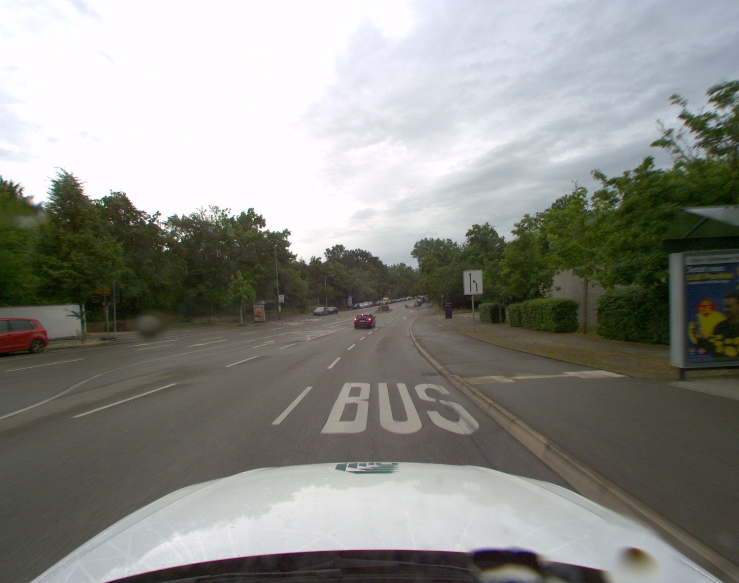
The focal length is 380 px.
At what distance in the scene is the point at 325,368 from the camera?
11.5 m

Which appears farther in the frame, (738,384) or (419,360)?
(419,360)

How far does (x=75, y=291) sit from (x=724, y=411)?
25.2 metres

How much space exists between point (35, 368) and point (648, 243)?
20.0 meters

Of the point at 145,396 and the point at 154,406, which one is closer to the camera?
the point at 154,406

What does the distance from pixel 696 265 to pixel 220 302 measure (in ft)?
158

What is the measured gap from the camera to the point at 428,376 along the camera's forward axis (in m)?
10.0

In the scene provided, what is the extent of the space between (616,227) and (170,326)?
39068 millimetres

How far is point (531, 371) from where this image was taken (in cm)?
885

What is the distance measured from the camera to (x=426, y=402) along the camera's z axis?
690cm

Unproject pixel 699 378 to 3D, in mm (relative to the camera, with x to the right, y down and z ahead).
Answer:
(5929, 1557, 6963)

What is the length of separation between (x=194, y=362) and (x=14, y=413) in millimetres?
6823

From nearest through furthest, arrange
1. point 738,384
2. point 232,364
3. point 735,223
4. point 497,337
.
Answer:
1. point 735,223
2. point 738,384
3. point 232,364
4. point 497,337

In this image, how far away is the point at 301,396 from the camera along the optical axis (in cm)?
739

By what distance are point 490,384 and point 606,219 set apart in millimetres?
6323

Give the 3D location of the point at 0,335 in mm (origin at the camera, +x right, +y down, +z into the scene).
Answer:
(-14544, 1696, 14700)

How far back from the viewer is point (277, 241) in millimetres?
58556

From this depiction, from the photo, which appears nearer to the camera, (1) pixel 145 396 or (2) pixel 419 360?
(1) pixel 145 396

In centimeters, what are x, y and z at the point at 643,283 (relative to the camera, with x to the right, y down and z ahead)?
(722, -19, 1036)

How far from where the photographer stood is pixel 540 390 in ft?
22.2

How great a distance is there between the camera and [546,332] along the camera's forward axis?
2159 centimetres

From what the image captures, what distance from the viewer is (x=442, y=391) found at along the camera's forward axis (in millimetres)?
7971

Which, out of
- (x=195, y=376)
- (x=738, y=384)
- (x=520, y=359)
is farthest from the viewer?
(x=520, y=359)
